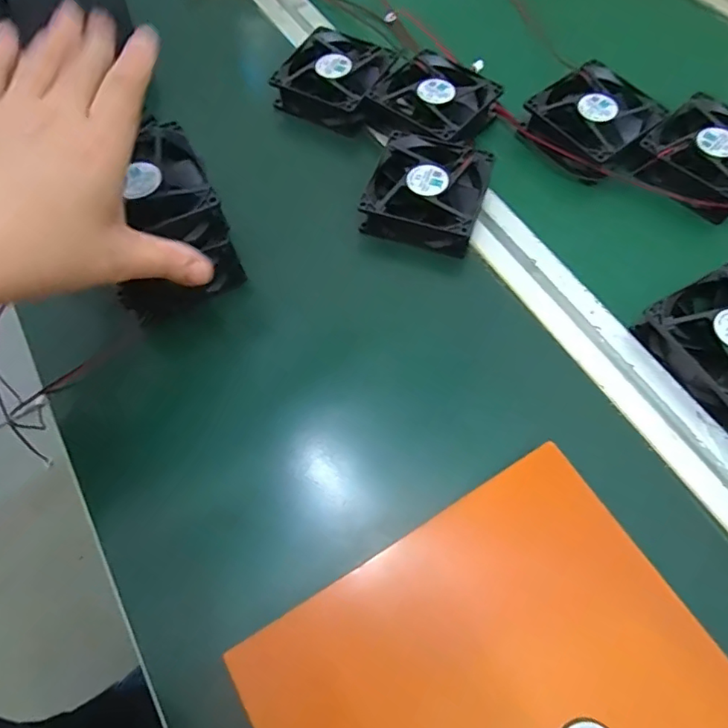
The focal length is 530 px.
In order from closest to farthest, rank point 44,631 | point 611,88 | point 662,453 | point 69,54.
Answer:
point 69,54 → point 662,453 → point 611,88 → point 44,631

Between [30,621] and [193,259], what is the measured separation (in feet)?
2.750

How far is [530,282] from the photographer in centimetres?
36.5

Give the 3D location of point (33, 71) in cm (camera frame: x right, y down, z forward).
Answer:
(-15.9, -14.1, 25.6)

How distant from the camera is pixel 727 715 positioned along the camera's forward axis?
0.780 feet

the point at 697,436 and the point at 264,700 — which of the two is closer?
the point at 264,700

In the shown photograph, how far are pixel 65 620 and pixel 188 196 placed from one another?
80.3cm

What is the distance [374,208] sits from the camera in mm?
367

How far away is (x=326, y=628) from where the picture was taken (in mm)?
257

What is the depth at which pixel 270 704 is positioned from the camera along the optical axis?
0.242 m

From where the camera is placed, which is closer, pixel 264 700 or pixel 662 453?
pixel 264 700

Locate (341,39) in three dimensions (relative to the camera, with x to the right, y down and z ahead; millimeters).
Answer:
(-19, -275, 451)

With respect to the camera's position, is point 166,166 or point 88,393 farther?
point 88,393

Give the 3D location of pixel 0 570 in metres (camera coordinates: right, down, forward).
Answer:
(-0.633, 0.359, 0.924)

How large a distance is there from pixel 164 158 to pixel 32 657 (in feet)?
2.745

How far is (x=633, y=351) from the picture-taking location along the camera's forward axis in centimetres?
34.0

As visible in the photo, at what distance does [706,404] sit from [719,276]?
8.6cm

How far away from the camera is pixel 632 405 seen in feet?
1.067

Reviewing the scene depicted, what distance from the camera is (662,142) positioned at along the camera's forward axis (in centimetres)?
39.1

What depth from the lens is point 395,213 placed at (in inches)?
14.53

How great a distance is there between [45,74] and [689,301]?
0.398m

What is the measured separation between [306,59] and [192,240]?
0.219m

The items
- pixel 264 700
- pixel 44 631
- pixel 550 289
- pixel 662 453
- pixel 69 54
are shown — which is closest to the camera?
pixel 264 700
